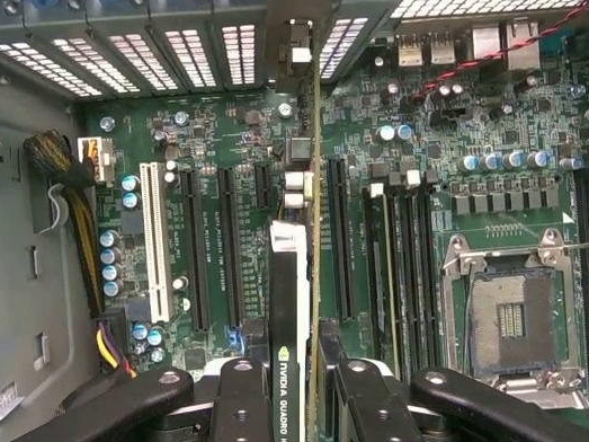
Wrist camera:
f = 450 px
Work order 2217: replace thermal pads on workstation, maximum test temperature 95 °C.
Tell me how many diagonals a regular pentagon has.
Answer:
A regular pentagon has five diagonals.
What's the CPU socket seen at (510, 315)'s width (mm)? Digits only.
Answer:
77
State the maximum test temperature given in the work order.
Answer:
The maximum test temperature is 95 °C.
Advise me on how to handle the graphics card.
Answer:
Hold it by its edges, avoid touching the contacts, and pull it straight out once its latch and bracket are released.
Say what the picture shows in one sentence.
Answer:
The picture shows black gripper fingers at a graphics card inside an open desktop computer case.
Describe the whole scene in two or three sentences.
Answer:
An open computer case holds a green motherboard with rows of expansion slots, memory slots and a metal-framed processor socket. An NVIDIA Quadro graphics card stands upright near the middle, and black gripper fingers reach in from the bottom edge. Bundled cables run along the left side, and a red and black twisted wire crosses the upper right.
